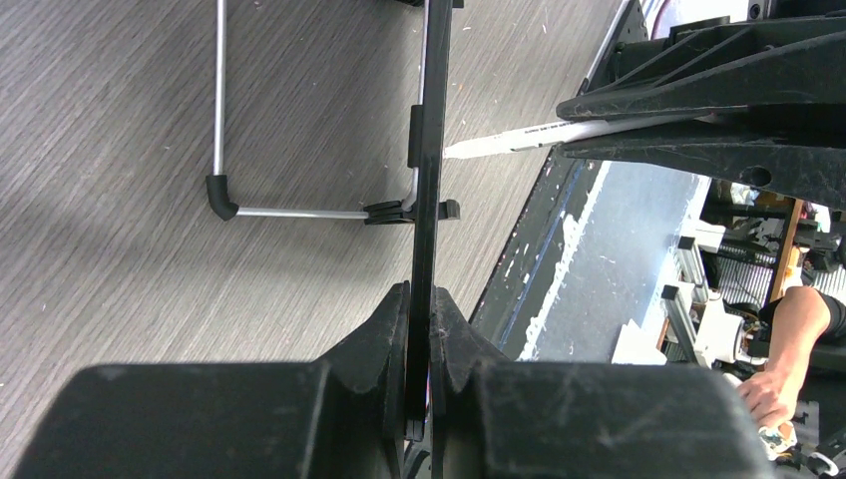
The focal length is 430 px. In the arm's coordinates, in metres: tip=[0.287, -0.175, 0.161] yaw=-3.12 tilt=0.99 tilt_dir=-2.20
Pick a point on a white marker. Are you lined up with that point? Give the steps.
White marker: pixel (536, 137)
Going straight down, the gripper lands at: (247, 244)
Offset right in the image ≈ 0.082 m
Offset up in the image ≈ 0.058 m
Image right, in the arm's axes = (cos(yaw), sin(yaw)) = (cos(-3.12), sin(-3.12)) = (-1.000, -0.022)
Image up, in the arm's axes = (-sin(yaw), cos(yaw)) = (0.022, -1.000)
Move = offset right × image right + offset up × image up = 0.082 × (-1.000, -0.022) + 0.058 × (0.022, -1.000) = (-0.081, -0.060) m
New position = tip + move = (0.287, -0.175) + (-0.081, -0.060) = (0.206, -0.235) m
Length of the move = √((-0.081)² + (-0.060)²) = 0.101 m
Lined up (within 0.02 m)? 0.101 ≥ 0.02, so no
